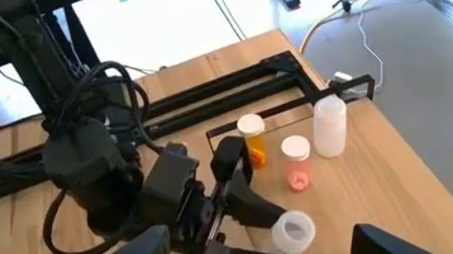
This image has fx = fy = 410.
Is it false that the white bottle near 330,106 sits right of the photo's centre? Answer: No
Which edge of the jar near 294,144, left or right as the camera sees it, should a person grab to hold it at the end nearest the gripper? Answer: Left
